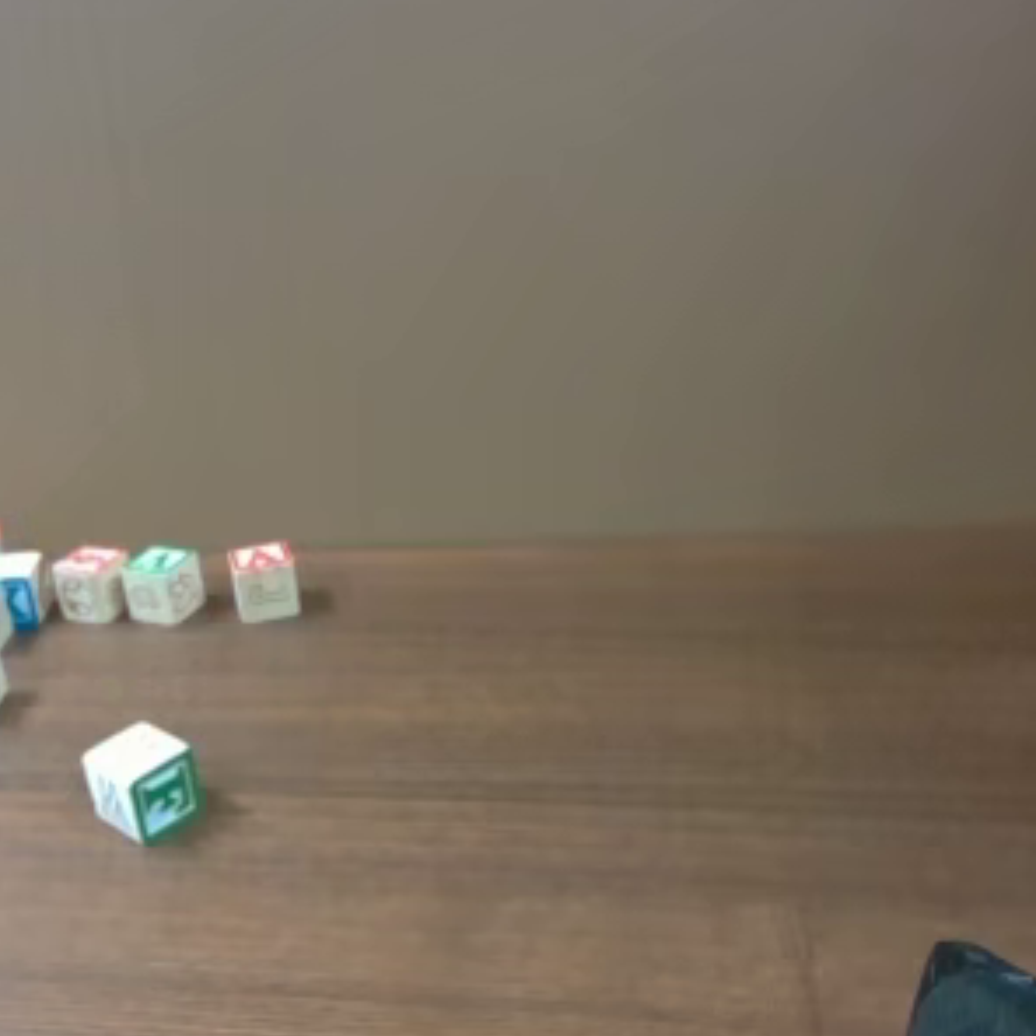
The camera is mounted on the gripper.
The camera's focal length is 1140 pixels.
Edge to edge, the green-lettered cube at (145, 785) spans 0.042 m.
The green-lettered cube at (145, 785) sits 0.413 m from the camera.
